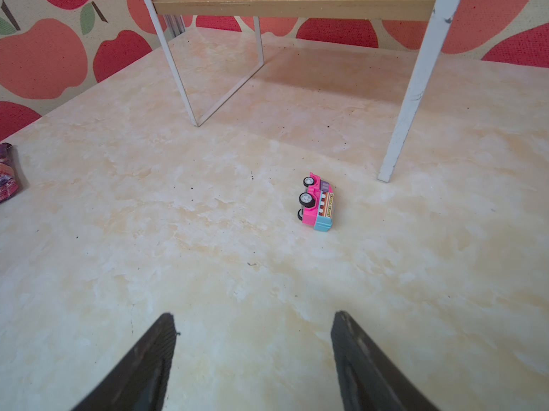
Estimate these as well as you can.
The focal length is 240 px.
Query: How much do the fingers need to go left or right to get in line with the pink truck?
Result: Right 6.4 centimeters.
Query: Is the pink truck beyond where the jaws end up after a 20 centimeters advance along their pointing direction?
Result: No.
